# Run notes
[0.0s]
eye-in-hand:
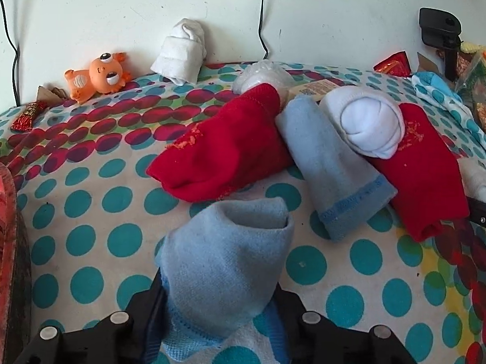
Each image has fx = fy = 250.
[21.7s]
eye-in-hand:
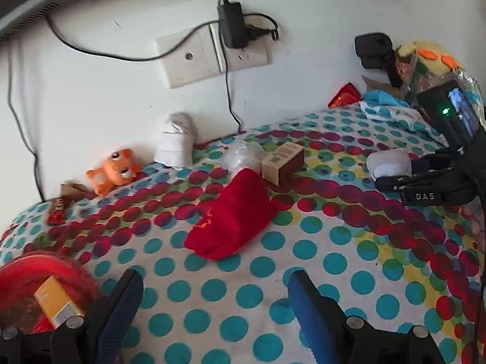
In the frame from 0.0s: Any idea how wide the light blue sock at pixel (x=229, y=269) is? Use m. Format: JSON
{"result_m": 0.044}
